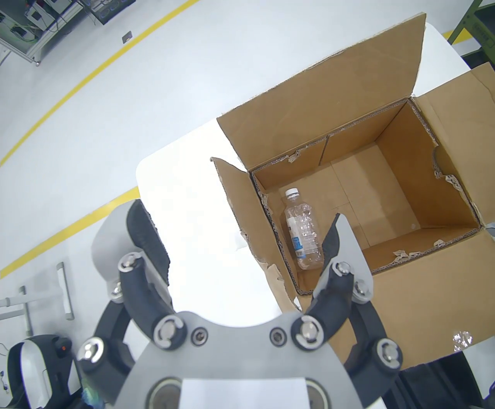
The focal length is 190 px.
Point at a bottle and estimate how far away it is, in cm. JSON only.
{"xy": [301, 223], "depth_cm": 41.3}
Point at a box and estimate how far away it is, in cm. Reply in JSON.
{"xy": [342, 132], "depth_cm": 34.1}
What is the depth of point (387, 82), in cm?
27.4
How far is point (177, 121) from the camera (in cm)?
135.7
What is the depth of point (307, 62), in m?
1.151
